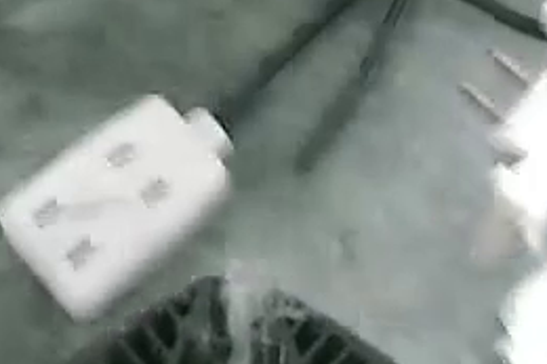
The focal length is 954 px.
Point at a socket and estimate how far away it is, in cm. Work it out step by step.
Position in the image: (114, 207)
Endpoints: (32, 273), (215, 120)
Size in the image = √((215 - 32)² + (273 - 120)²) = 239 px
True size ≈ 5.8 cm
Distance = focal length × true size / size in the image = 954 × 5.8 / 239 = 23.2 cm
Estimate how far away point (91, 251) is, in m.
0.23
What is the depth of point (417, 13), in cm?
27.0
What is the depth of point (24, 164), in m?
0.26
